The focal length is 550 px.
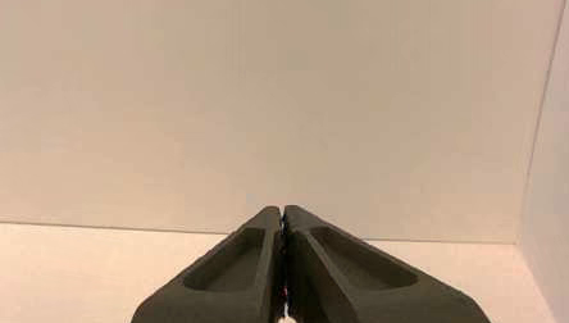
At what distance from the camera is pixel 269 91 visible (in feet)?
1.931

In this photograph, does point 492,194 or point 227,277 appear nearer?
point 227,277

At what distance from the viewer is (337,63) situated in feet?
1.880

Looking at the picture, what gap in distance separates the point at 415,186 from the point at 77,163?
0.396 meters

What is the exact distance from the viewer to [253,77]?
58.1cm

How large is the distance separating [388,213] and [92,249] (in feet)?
1.165

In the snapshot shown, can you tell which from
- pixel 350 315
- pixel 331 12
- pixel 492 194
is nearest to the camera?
pixel 350 315

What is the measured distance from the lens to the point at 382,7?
547 mm

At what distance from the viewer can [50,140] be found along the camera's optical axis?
0.618 meters

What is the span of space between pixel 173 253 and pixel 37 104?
0.232 metres

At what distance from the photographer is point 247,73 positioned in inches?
22.81

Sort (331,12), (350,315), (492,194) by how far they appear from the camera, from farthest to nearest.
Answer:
1. (492,194)
2. (331,12)
3. (350,315)

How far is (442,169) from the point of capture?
2.066 feet

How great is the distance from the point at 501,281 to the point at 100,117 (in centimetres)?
48.6

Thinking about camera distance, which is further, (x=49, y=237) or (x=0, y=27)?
(x=49, y=237)

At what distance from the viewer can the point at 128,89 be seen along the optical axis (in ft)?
1.928

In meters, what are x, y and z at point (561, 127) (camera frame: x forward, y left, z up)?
(0.567, -0.279, 0.035)

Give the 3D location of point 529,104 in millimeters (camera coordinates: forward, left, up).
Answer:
(594, -259, 61)

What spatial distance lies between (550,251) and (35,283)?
55.4 centimetres

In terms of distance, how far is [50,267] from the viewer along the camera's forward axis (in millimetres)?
612

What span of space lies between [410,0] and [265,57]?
6.13 inches

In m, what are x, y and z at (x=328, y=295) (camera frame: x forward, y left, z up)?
(0.094, -0.007, -0.022)
